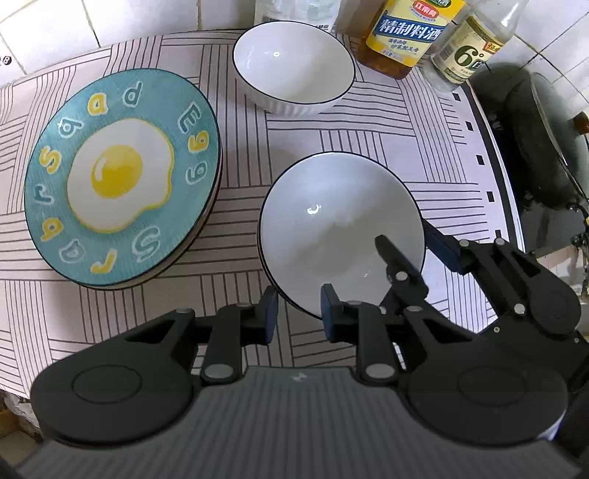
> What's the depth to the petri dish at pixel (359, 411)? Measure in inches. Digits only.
Petri dish not visible.
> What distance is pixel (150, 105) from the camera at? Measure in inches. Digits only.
8.3
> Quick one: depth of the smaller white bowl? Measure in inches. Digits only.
10.2
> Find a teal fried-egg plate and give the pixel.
(122, 177)
